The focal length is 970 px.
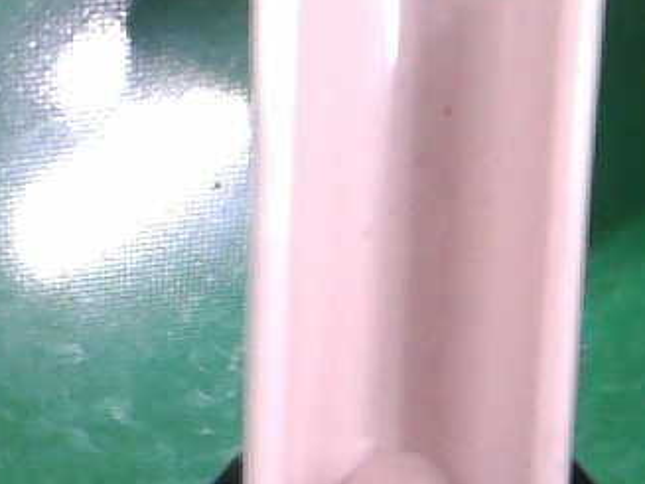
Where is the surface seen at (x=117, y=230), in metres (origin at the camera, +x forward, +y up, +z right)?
(0.179, 0.002, -0.037)

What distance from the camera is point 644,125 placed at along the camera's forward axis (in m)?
0.163

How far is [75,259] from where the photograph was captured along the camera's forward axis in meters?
0.182

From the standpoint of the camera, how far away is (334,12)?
95 mm

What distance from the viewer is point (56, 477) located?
0.201 m

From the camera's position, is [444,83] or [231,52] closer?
[444,83]

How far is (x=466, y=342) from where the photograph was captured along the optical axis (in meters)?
0.106

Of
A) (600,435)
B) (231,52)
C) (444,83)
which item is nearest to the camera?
(444,83)

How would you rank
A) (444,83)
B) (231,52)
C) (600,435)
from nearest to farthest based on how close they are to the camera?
(444,83) < (231,52) < (600,435)

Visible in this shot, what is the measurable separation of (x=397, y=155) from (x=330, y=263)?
0.042ft

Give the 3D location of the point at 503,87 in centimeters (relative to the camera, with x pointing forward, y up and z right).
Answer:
(9.7, 1.6, 1.8)

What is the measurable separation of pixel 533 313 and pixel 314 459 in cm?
2.6

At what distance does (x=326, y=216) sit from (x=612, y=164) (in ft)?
0.283

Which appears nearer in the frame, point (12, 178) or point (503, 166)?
point (503, 166)

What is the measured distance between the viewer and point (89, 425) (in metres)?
0.196

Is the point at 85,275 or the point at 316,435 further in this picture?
the point at 85,275

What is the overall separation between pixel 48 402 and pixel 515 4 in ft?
0.430

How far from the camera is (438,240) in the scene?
0.096 m

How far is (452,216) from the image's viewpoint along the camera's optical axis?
3.75 inches

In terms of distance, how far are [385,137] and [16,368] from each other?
0.395 feet

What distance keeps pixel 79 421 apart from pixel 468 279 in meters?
0.120

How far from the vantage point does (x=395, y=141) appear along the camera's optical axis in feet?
0.314

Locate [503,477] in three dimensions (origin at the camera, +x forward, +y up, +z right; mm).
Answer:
(96, -23, 18)
